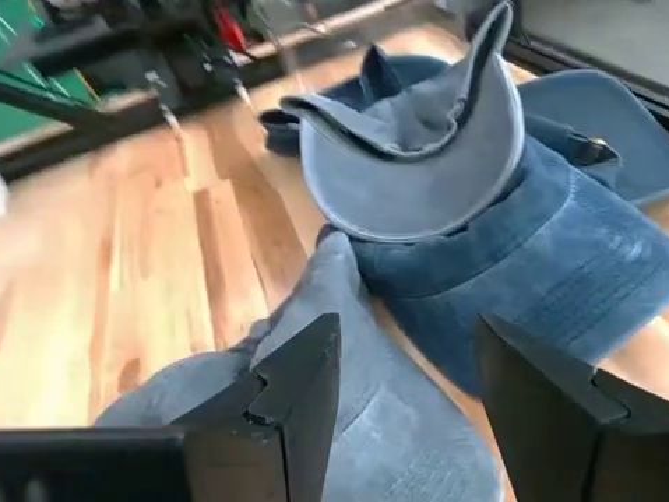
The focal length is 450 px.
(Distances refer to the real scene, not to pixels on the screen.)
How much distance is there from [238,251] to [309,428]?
14.13 inches

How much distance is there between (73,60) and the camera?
1005mm

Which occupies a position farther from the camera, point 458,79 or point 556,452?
point 458,79

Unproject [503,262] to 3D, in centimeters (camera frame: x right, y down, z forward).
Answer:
(9.5, 0.6, 24.8)

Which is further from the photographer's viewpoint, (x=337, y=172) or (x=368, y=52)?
(x=368, y=52)

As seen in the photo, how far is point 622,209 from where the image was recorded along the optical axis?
257 millimetres

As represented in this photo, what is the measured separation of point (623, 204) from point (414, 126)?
0.674ft

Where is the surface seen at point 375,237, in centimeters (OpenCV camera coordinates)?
(2.8, -0.9, 30.6)

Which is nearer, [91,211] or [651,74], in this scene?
[91,211]

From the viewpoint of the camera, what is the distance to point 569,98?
38.0 centimetres

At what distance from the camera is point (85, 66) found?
102.1 cm

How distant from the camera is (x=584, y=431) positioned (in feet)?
0.193

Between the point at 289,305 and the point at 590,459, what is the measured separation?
206 mm

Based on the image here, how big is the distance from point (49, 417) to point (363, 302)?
0.803 ft

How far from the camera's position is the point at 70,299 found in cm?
43.7

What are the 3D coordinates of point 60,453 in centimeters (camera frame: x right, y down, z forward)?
(-2.1, 1.6, 3.6)

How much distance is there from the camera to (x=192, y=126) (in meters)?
0.655

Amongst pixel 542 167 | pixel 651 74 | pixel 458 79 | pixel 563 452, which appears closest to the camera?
pixel 563 452

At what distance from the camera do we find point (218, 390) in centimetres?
24.4

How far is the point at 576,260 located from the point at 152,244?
0.388 meters

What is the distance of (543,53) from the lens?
0.499 m

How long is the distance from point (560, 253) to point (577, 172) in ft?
0.297

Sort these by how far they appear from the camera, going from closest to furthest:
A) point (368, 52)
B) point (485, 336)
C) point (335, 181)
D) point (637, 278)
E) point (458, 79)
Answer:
point (485, 336) < point (637, 278) < point (335, 181) < point (458, 79) < point (368, 52)
